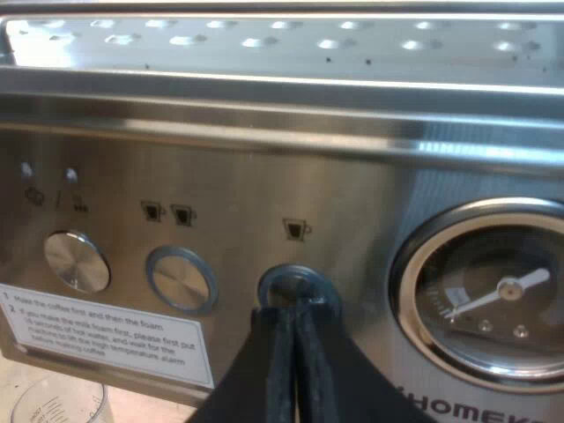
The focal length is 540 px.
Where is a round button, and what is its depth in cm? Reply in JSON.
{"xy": [73, 257], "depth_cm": 13.9}
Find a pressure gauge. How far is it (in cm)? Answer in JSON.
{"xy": [478, 273], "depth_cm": 10.7}
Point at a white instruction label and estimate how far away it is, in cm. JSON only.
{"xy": [145, 343], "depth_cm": 14.9}
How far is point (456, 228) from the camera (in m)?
0.10
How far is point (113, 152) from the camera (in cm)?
11.7
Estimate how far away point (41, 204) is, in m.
0.13
